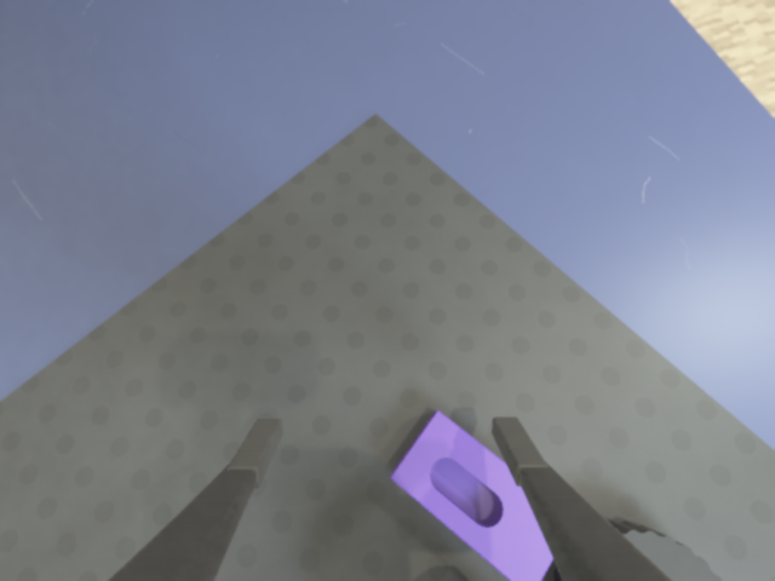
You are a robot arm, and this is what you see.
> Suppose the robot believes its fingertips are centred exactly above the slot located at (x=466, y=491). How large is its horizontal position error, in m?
0.040
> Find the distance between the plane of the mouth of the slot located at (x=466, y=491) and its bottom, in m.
0.008
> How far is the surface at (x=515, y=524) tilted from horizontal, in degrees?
0
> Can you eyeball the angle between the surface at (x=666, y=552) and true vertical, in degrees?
90
